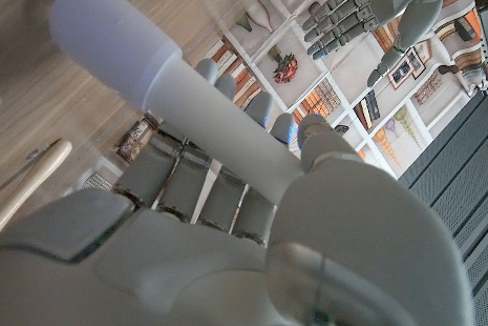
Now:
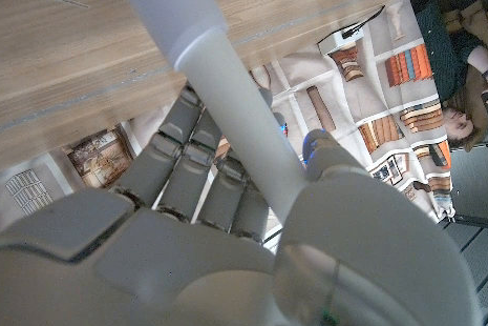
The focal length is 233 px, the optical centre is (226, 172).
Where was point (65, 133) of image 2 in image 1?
[113, 138]
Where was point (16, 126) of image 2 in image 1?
[88, 152]
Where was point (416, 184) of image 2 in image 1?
[441, 69]
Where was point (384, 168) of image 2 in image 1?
[404, 64]
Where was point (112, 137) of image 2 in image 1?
[145, 125]
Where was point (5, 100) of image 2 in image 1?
[85, 142]
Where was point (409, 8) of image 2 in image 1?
out of view
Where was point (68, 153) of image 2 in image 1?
[116, 150]
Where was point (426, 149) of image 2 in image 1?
[451, 26]
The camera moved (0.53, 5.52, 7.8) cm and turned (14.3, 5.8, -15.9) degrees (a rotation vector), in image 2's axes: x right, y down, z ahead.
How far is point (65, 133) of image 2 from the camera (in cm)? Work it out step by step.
In image 1: (113, 138)
Lens distortion: small
With the camera's turn undone = (113, 138) rotated by (-14.3, -5.8, 15.9) degrees = (92, 162)
Parallax in y = 162 - 133 = 29 px
Pixels from centre = 162 - 172 = -10 px
Depth = (focal length * move down - pixels from centre * move ahead) / parallax = (233 * 5.52 - (-10) * 7.8) / 29 = (1286.16 - (-78)) / 29 = 1364.16 / 29 = 47.0 cm
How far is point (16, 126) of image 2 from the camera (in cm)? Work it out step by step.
In image 1: (88, 152)
Lens distortion: small
With the camera's turn undone = (88, 152) rotated by (-14.3, -5.8, 15.9) degrees = (59, 168)
Parallax in x = 59 - 16 = 43 px
Pixels from centre = 59 - 226 = -167 px
Depth = (focal length * move right - pixels from centre * move ahead) / parallax = (233 * 0.53 - (-167) * 7.8) / 43 = (123.49 - (-1302.6)) / 43 = 1426.09 / 43 = 33.2 cm
